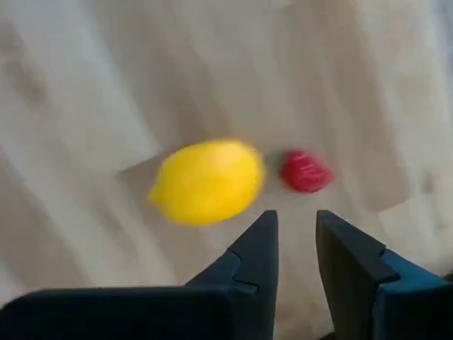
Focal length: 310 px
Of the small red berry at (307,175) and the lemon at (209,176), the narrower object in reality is the small red berry.
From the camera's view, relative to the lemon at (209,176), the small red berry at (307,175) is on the right.
